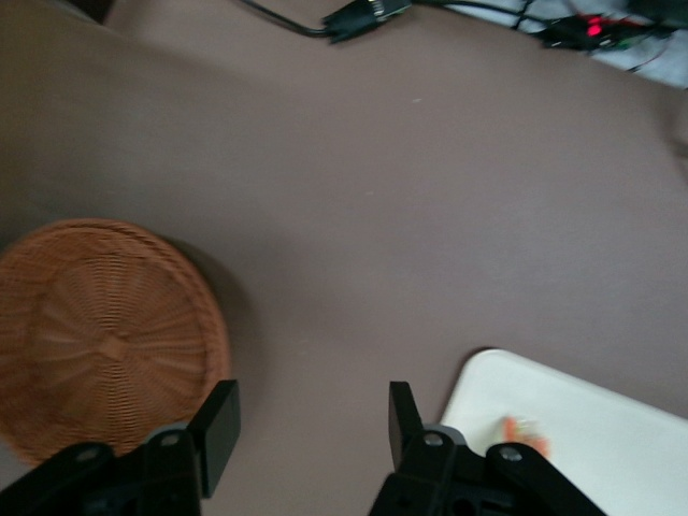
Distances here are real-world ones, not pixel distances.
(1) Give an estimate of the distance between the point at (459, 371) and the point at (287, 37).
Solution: Measured in 3D, the distance from the point at (459, 371) to the point at (287, 37) is 420 mm.
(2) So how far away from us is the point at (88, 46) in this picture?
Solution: The picture puts the point at (88, 46) at a depth of 476 mm.
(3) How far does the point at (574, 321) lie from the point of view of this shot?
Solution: The estimated depth of the point at (574, 321) from the camera is 456 mm.
